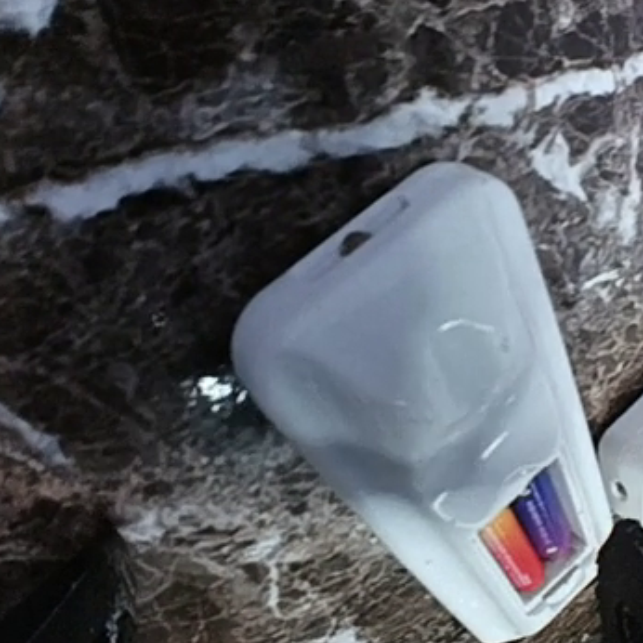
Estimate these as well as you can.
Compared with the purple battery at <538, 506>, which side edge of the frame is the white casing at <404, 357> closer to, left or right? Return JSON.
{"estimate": "left"}
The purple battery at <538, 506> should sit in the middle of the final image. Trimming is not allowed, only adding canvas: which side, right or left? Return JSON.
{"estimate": "right"}
